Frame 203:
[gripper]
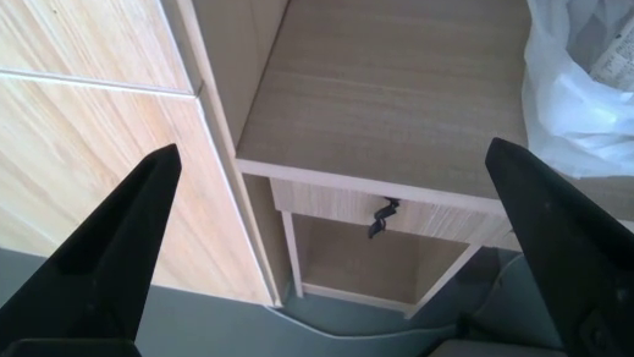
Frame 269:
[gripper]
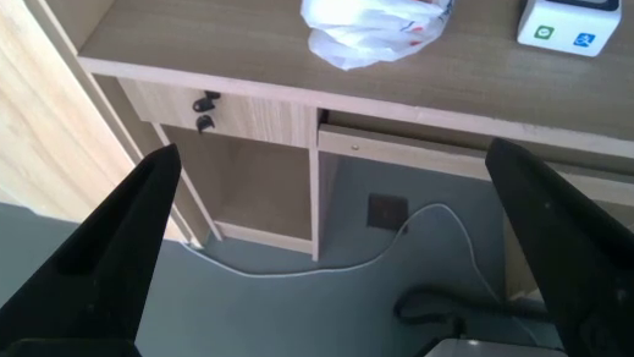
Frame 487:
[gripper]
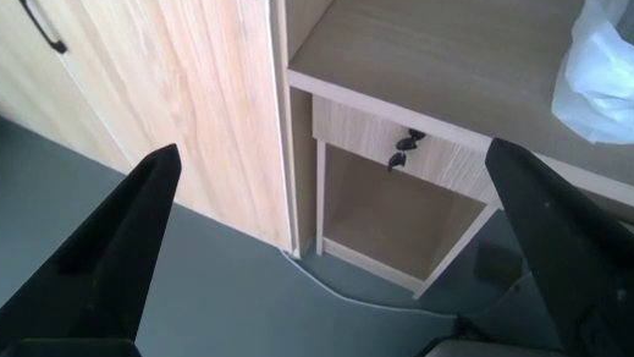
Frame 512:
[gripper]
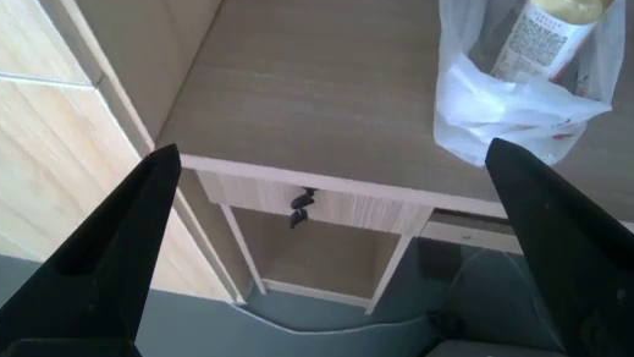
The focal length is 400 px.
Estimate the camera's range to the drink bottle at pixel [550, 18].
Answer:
388 mm
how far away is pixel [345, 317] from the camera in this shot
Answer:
1056 mm
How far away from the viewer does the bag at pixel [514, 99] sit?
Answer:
378 mm
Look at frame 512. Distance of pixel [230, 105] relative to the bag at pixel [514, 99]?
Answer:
300 mm
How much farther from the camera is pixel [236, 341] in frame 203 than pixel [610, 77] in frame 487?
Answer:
607 mm
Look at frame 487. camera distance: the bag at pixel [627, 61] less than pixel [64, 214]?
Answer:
yes
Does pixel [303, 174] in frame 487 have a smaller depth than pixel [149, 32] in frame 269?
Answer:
no
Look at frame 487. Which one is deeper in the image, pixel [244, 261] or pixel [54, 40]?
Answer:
pixel [244, 261]
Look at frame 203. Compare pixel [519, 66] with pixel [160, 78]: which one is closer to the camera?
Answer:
pixel [160, 78]
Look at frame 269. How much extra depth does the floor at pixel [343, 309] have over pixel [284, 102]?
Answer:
550 mm
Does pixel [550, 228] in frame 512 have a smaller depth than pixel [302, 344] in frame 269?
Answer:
yes
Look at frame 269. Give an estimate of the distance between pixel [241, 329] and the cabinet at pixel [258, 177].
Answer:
394 mm
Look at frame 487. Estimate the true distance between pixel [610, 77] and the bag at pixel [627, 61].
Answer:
19 mm
